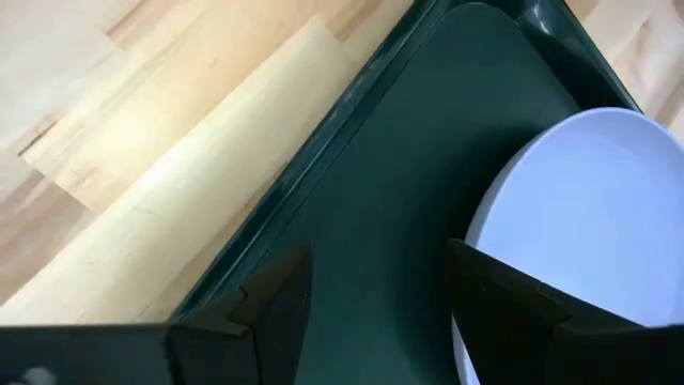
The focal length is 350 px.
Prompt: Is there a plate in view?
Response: yes

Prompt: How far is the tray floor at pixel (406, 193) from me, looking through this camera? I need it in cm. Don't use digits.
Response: twenty-one centimetres

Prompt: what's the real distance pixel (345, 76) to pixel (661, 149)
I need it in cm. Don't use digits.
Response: twenty-five centimetres

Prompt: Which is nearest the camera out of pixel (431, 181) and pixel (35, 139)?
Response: pixel (35, 139)

